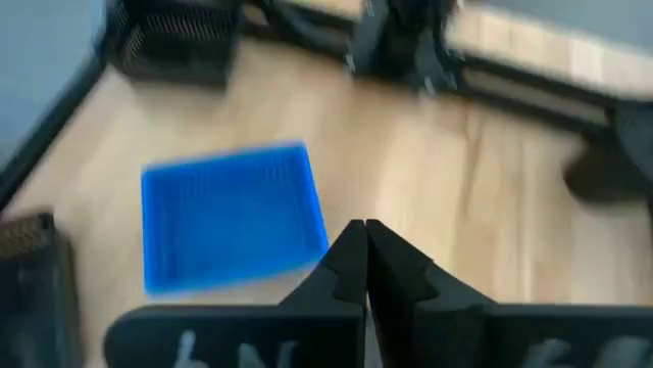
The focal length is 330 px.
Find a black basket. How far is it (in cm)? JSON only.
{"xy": [173, 45], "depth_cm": 42.9}
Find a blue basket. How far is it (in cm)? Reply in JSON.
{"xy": [235, 225], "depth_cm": 34.9}
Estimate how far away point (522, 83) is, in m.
0.467
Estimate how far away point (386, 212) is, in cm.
37.8
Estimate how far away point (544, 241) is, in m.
0.386
